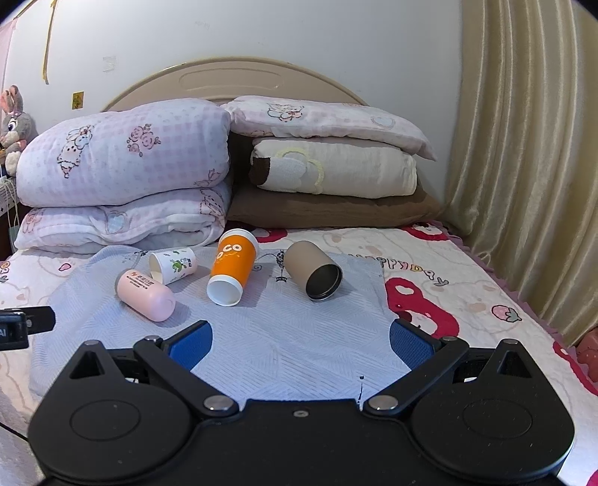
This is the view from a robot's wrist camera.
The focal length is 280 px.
How much deeper does the spot at pixel (530, 217) sit in the image than the spot at pixel (155, 271) (mm)? Tell me briefly.
The spot at pixel (530, 217) is 220 mm farther back.
How much deeper does the spot at pixel (432, 300) sit in the image than the spot at pixel (73, 295) (mm)? Tell me briefly.
The spot at pixel (432, 300) is 136 mm farther back.
How much deeper does the spot at pixel (274, 26) sit in the image than the spot at pixel (235, 239) (mm)? Tell me briefly.
The spot at pixel (274, 26) is 359 mm farther back.
What's the z-distance of the spot at pixel (364, 348) from the camera (mm)? Tell me briefly.
I'd estimate 399 mm.
Please give distance of the spot at pixel (364, 348) from the spot at pixel (73, 295). I need it in mm. Tell me briefly.
~564 mm
